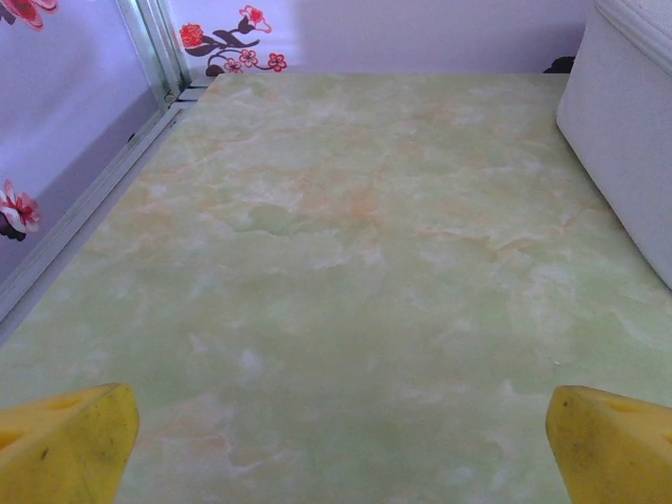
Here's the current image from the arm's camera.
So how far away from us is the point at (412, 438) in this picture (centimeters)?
About 16.5 centimetres from the camera.

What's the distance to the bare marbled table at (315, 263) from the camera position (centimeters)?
23.4 centimetres or so.

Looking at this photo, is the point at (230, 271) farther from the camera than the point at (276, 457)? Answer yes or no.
Yes

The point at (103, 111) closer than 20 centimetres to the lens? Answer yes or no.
No

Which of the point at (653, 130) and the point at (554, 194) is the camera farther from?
The point at (554, 194).

